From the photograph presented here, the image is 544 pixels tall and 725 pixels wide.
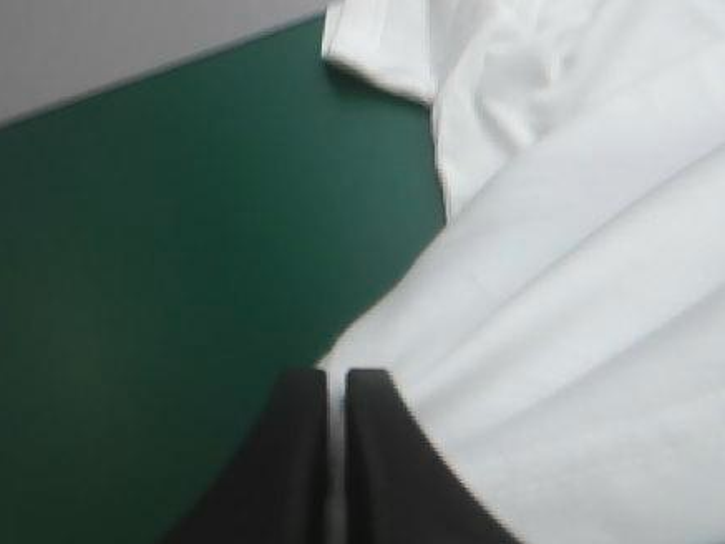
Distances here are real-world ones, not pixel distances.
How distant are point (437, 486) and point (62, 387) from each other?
333 mm

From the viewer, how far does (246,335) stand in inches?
14.86

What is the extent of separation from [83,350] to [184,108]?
0.466ft

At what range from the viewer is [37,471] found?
14.46 inches

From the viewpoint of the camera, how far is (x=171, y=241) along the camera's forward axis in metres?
0.407

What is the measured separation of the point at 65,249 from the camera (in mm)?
416

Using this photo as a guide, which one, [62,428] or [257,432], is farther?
[62,428]

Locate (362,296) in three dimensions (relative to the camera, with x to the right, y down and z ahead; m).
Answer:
(0.000, 0.011, 0.375)

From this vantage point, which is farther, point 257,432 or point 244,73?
point 244,73

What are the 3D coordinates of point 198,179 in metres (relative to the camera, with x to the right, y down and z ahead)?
(-0.085, -0.048, 0.421)

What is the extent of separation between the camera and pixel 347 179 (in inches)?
15.90

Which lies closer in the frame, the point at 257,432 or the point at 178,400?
the point at 257,432

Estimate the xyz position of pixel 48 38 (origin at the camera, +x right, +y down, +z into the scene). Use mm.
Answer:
(-189, -141, 482)

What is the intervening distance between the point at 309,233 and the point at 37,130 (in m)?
0.180

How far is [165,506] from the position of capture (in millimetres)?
351

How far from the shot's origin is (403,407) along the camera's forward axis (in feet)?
0.343

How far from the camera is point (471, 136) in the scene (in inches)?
15.21

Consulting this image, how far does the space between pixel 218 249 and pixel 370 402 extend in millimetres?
305

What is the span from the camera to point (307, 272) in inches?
15.19

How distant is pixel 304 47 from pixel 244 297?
0.490ft

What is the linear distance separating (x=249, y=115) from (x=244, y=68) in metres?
0.031
